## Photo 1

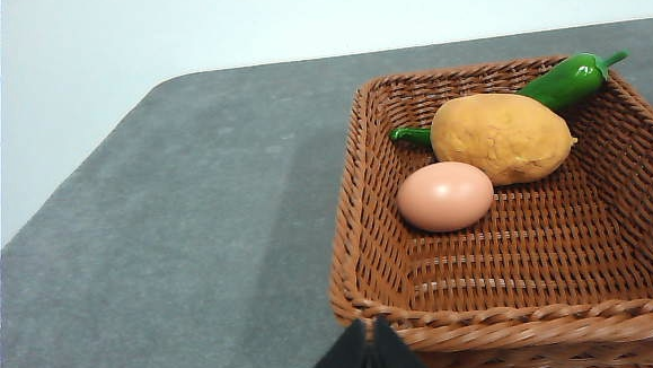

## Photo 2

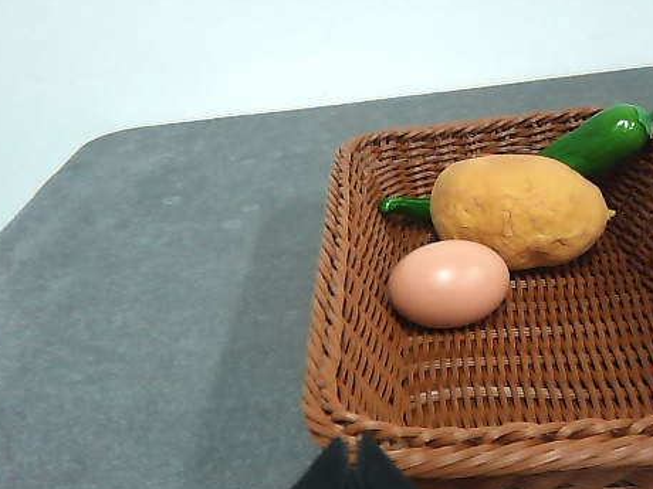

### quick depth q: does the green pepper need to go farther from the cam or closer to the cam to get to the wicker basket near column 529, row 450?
Closer

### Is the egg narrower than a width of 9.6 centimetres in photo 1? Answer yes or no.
Yes

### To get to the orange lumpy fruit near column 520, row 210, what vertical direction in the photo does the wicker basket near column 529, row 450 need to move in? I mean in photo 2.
Up

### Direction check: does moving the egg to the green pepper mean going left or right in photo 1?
Right

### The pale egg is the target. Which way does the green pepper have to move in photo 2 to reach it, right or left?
Left

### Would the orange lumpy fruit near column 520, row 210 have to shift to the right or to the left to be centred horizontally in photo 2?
Left

